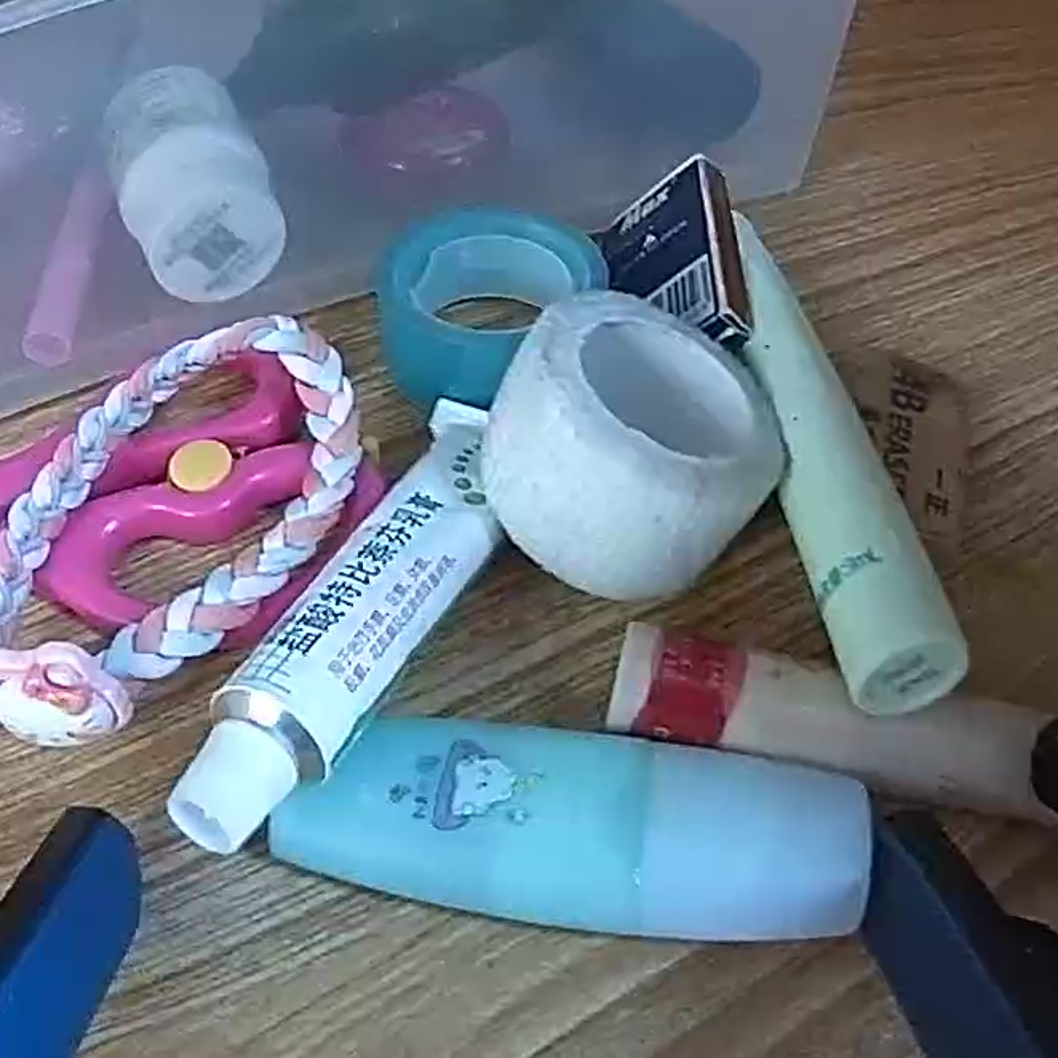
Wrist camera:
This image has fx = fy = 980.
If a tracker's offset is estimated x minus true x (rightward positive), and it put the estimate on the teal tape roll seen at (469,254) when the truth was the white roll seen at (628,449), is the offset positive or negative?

negative

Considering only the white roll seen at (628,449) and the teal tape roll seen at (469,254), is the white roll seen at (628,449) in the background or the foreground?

the foreground

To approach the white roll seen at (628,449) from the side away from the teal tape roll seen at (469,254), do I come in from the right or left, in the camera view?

right

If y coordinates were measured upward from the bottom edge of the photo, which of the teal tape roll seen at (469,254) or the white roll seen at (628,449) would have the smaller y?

the white roll

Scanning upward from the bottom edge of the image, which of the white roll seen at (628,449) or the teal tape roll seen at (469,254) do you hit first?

the white roll

